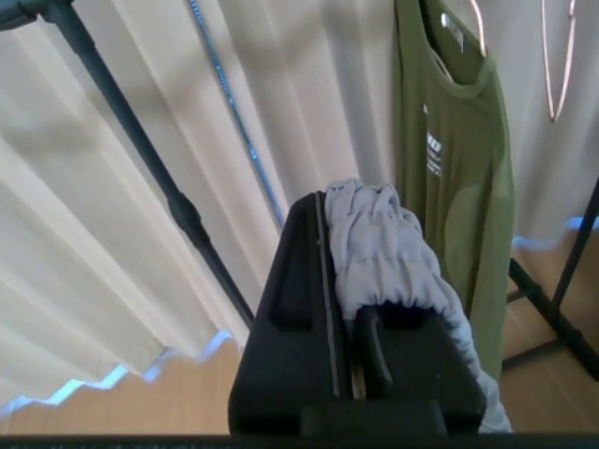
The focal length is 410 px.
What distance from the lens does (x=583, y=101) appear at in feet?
2.778

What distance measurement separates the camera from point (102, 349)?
1141 millimetres

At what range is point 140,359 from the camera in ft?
4.087

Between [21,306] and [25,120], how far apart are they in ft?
1.734

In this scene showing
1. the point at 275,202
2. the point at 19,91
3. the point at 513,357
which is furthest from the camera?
the point at 513,357

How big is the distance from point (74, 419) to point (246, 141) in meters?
1.104

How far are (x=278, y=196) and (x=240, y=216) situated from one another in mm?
98

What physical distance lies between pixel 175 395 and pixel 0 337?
492mm

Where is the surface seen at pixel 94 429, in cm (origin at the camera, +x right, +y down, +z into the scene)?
(-63.1, 63.1, 122.3)

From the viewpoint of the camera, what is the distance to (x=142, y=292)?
978 mm

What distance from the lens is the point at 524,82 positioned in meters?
0.780

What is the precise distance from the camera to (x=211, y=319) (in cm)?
124.1

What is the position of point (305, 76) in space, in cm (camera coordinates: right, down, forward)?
(0.9, -24.4, 66.3)

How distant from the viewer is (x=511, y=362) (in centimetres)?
110.1

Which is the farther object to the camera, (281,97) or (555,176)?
(555,176)

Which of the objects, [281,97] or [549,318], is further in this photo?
[549,318]

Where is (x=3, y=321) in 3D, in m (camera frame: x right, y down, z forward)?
(-0.731, 0.239, 0.981)

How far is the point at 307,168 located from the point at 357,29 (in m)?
0.284

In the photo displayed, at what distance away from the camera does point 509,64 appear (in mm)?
742

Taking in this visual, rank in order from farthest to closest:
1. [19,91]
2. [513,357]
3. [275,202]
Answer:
1. [513,357]
2. [275,202]
3. [19,91]

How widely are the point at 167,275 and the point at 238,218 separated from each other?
0.969ft

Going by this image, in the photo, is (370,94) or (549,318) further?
(549,318)

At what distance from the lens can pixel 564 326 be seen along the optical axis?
1.101 meters
